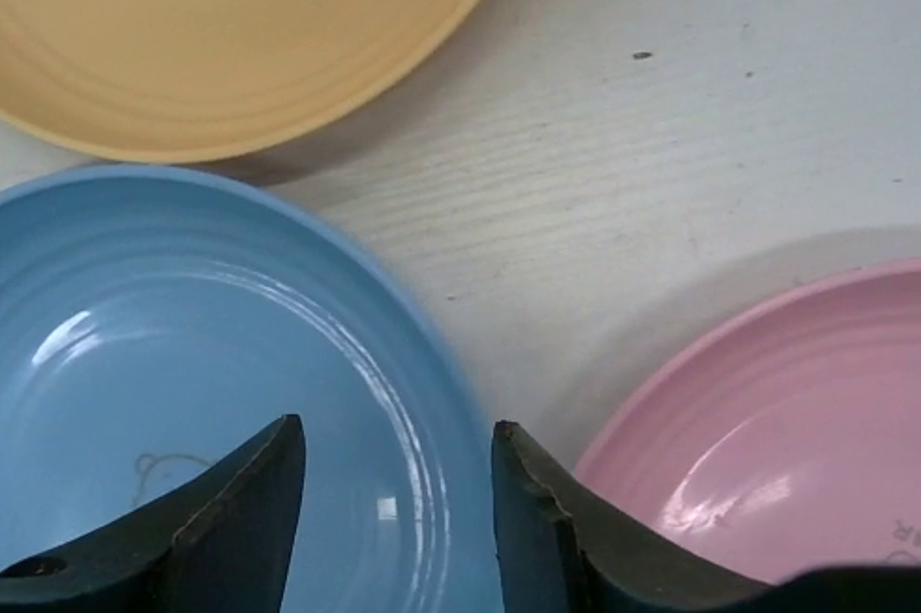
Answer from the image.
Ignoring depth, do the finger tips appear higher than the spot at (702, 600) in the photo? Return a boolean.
true
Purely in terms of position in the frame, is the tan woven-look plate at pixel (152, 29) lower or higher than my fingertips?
higher
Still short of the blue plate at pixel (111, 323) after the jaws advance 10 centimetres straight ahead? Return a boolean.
false
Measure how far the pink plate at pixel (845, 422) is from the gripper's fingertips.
12.2 centimetres
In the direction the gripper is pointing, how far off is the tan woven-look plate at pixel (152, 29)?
12.0 centimetres
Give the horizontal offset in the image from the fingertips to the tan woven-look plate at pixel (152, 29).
left by 7.2 centimetres
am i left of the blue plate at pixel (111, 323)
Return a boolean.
false
